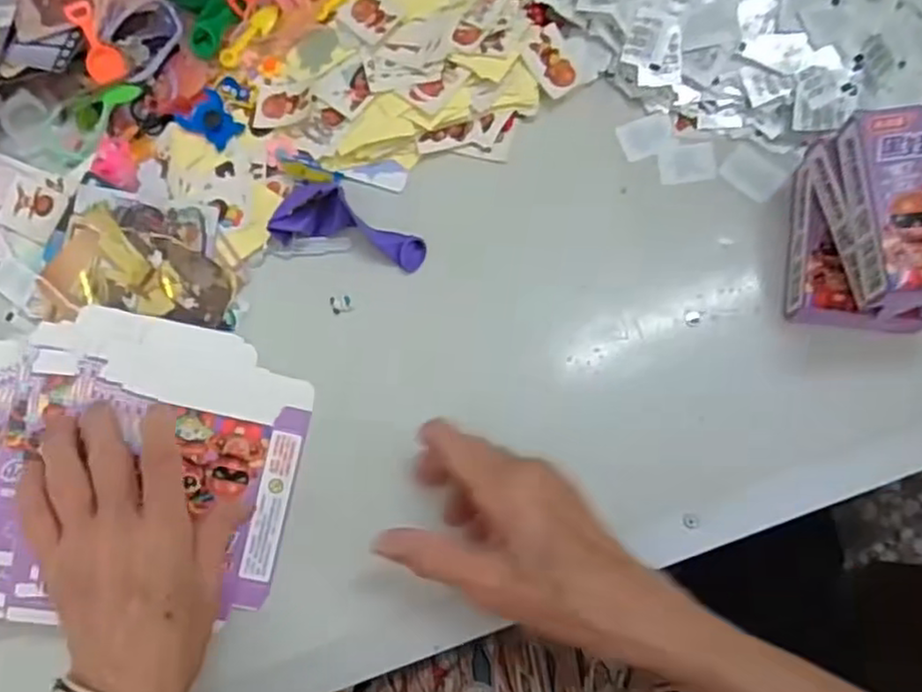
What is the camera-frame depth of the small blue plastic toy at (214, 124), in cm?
42.9
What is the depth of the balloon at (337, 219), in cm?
40.5
